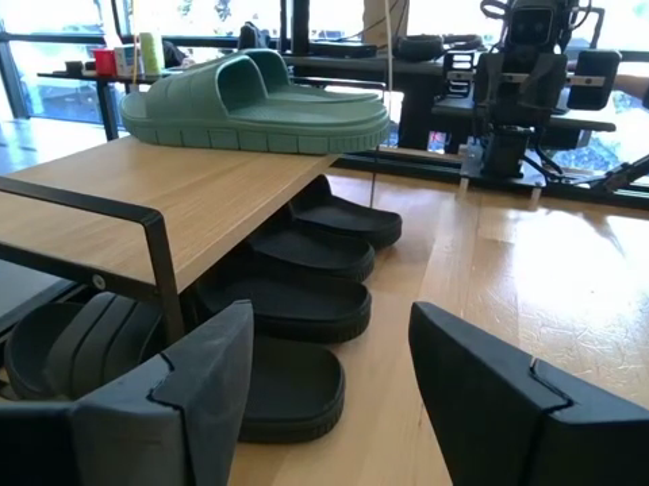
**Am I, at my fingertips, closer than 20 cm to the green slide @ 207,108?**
no

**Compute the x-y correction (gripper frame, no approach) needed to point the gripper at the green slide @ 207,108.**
left by 8.4 cm and up by 4.0 cm

